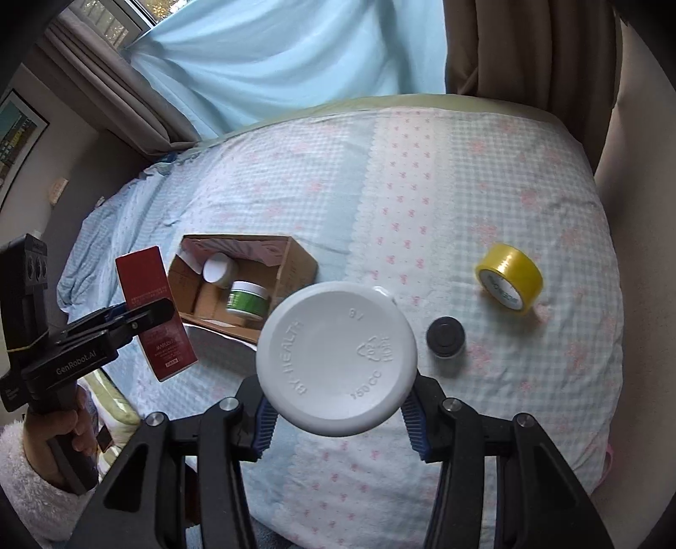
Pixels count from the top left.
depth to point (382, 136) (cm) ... 50.5
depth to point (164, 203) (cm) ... 81.2
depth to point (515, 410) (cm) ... 26.4
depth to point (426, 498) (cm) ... 25.8
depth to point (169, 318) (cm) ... 17.4
